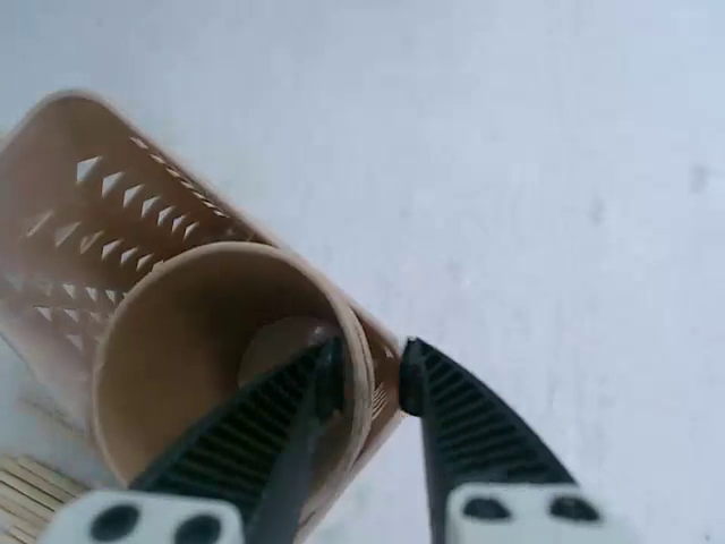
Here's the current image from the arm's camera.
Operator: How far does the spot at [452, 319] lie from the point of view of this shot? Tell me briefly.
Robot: Looks like 29.7 cm.
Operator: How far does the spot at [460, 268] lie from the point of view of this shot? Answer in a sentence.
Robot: It's roughly 30.0 cm from the lens.
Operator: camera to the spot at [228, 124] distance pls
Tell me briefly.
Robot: Roughly 32.4 cm.
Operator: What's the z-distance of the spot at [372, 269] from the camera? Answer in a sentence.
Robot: It's roughly 30.5 cm from the lens.
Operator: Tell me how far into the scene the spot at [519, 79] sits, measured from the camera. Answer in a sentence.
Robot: It's 31.2 cm away.
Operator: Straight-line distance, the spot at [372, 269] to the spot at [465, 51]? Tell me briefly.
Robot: Around 14.7 cm, point to point.
